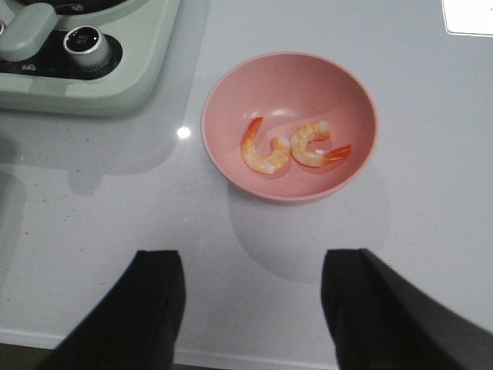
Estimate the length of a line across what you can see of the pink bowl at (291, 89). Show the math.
Real span ≈ 13.2 cm
Opposite edges: (213, 88), (364, 164)
Span in pixels = √((364 − 213)² + (164 − 88)²) = 169 px
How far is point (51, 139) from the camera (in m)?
0.363
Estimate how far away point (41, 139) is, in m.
0.363
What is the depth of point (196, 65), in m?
0.396
